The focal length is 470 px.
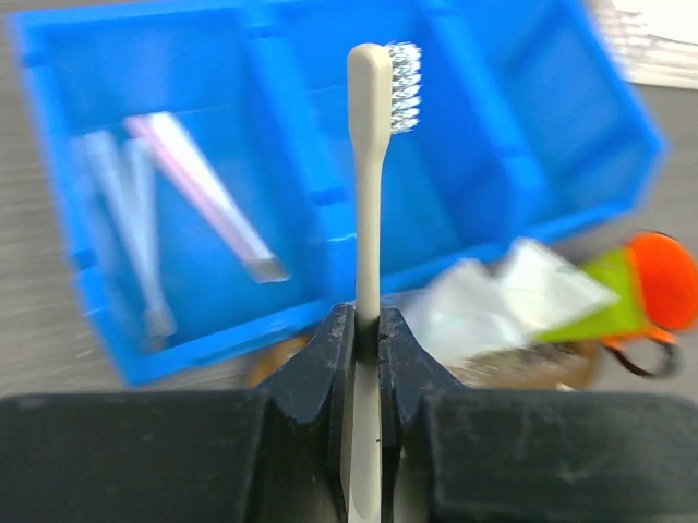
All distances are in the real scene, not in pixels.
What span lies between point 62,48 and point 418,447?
0.385 meters

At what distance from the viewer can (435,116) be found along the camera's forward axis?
0.439 meters

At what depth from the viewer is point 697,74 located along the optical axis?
53.8 cm

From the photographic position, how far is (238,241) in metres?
0.391

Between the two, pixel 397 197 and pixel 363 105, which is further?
pixel 397 197

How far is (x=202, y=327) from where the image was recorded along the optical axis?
367 millimetres

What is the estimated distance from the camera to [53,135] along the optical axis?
0.292 meters

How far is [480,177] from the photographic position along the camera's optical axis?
393mm

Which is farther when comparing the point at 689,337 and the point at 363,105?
the point at 689,337

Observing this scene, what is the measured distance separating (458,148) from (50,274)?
0.344 m

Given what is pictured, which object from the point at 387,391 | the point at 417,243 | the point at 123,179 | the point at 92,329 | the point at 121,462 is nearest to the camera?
the point at 121,462

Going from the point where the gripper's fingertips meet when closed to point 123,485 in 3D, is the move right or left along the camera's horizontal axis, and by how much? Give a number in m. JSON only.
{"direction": "left", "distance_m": 0.019}

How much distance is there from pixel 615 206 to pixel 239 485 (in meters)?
0.473

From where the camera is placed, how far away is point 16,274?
1.171ft

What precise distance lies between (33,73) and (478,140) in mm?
318

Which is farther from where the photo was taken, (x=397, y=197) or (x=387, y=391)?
(x=397, y=197)

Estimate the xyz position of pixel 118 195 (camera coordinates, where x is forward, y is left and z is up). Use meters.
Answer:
(0.384, 0.184, 0.053)

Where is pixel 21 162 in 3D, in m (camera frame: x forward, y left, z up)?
(0.385, 0.260, 0.079)

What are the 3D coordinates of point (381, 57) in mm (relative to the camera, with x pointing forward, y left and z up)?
(98, -7, 42)

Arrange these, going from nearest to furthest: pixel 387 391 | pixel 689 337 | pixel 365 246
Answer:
pixel 387 391, pixel 365 246, pixel 689 337

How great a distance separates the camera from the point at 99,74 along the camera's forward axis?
357 millimetres

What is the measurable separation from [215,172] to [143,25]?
0.398ft

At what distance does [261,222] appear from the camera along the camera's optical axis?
40.5cm

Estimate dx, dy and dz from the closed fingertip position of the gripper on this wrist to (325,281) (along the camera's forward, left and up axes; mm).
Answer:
(193, 21, 4)

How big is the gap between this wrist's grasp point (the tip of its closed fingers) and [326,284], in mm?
192

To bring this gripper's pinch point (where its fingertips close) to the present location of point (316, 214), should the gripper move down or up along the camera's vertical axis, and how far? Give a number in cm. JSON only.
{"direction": "up", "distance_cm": 4.9}

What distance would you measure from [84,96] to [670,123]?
628mm
